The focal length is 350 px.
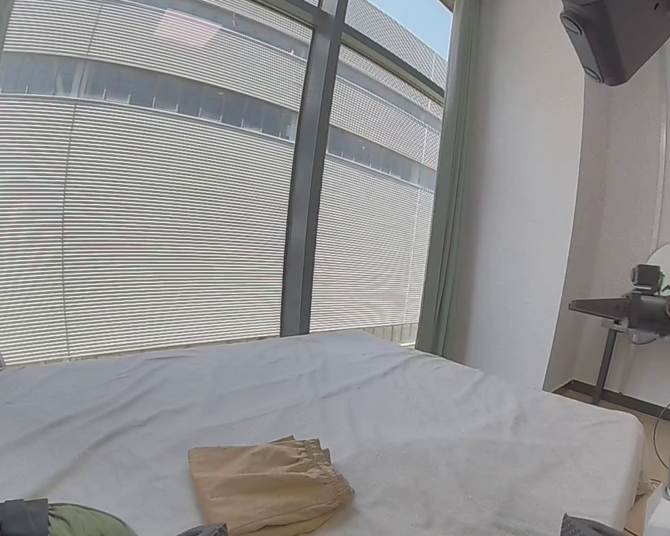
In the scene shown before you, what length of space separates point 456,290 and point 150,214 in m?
1.833

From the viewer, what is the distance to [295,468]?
1.765 ft

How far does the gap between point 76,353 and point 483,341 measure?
2183mm

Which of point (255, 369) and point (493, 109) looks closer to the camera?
point (255, 369)

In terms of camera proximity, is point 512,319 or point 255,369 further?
point 512,319

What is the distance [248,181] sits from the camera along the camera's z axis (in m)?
1.668

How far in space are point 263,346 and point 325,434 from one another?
790 millimetres

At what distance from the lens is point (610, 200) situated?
7.011ft

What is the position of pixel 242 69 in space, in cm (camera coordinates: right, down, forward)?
(-43.7, -92.3, 158.4)

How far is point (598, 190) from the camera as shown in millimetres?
2037

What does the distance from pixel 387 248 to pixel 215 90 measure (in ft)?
4.038

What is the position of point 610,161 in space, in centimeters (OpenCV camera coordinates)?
(197.0, -89.4, 215.1)

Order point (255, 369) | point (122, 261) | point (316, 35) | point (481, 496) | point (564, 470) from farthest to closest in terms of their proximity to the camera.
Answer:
point (316, 35) → point (122, 261) → point (255, 369) → point (564, 470) → point (481, 496)

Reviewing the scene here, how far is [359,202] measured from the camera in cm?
198.0

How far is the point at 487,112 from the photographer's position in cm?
221.6

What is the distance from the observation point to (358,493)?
52.7cm

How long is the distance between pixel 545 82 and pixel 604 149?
2.190ft

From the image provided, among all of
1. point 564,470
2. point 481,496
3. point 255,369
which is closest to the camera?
point 481,496

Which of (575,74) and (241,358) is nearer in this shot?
(241,358)

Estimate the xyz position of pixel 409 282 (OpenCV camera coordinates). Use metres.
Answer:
(0.470, 0.086, 2.240)

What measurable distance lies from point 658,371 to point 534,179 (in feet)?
5.308

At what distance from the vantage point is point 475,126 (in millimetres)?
2272

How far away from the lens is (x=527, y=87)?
2.033m
